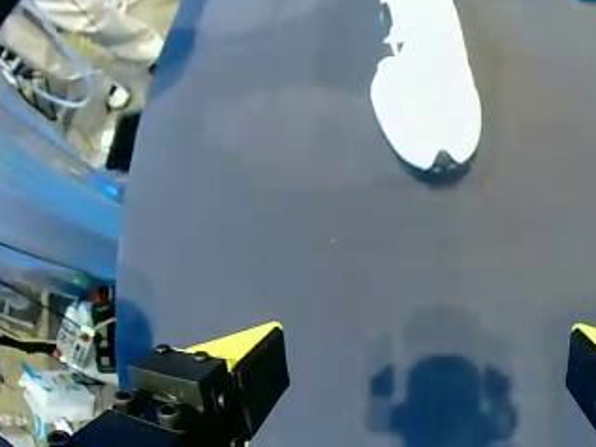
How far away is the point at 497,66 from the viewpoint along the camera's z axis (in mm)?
391

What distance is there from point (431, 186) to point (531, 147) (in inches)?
4.60

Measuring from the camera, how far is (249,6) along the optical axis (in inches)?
21.81

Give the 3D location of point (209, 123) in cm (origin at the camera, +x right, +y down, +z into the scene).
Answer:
(-12.2, -12.6, 50.4)

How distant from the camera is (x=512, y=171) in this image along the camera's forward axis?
1.166 ft

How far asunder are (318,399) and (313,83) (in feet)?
1.170

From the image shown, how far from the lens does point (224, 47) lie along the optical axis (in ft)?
1.772

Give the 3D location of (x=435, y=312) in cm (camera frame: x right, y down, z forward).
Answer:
(12.5, 8.6, 35.0)

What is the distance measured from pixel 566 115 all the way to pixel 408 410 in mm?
356

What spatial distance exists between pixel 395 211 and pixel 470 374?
7.00 inches

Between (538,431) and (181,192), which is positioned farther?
(181,192)

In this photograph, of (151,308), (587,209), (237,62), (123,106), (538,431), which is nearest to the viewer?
(538,431)

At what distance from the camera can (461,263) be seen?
0.352 m

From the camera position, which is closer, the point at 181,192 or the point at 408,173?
the point at 408,173

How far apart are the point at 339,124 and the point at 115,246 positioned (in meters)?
0.656

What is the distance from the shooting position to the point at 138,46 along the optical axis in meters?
1.517

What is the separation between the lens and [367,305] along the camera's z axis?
1.228ft

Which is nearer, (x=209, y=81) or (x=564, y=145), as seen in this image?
(x=564, y=145)

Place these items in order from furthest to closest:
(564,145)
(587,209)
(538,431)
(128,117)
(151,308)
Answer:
(128,117), (151,308), (564,145), (587,209), (538,431)

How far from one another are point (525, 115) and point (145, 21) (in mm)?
2210

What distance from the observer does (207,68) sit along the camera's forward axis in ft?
1.765

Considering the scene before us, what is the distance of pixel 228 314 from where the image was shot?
42.3 centimetres

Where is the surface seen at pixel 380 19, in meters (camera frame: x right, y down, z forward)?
(0.095, -0.267, 0.464)
